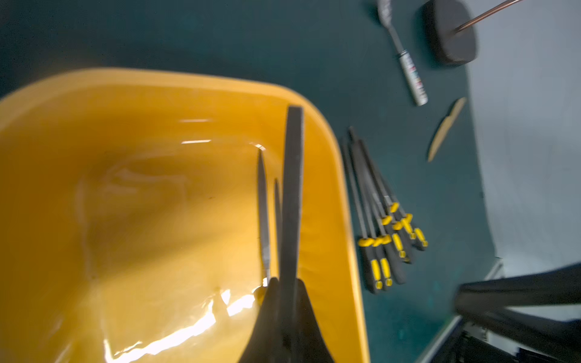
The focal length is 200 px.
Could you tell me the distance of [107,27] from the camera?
12.9 cm

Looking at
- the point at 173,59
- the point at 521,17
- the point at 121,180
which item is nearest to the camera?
the point at 121,180

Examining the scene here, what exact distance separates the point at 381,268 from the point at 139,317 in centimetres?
23.3

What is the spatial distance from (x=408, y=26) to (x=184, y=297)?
457 millimetres

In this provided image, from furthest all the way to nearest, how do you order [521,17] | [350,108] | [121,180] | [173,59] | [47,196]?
[521,17], [350,108], [173,59], [121,180], [47,196]

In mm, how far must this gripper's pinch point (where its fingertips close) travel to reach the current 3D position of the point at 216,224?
79

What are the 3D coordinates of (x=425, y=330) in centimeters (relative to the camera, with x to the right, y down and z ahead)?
(20.1, 21.2, 29.8)

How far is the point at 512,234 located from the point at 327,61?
58.9 cm

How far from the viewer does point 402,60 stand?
12.30 inches

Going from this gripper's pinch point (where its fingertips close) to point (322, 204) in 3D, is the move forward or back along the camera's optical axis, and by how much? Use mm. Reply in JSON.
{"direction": "forward", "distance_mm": 53}

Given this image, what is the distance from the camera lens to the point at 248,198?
0.544 ft

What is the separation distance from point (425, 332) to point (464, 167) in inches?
12.30

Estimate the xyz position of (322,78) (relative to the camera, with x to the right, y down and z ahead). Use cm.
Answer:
(3.8, -10.2, 22.6)

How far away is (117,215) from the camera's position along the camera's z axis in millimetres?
122

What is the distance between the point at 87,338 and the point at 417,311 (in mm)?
359

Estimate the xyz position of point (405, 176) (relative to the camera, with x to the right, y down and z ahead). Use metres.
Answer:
(0.171, 0.000, 0.299)

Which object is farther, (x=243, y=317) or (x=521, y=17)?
(x=521, y=17)

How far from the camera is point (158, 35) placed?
0.14 m

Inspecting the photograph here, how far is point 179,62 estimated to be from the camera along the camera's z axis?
150 mm

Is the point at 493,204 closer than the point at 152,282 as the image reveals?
No

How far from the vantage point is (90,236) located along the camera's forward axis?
115 millimetres

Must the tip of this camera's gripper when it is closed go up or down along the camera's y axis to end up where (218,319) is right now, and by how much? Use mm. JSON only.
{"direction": "down", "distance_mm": 47}

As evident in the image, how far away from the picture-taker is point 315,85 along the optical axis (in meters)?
0.22

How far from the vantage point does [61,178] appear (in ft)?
0.34

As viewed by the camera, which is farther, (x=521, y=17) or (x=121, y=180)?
(x=521, y=17)

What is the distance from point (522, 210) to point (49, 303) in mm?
732

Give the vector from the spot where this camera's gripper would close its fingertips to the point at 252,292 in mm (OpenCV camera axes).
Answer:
(-29, 36, 66)
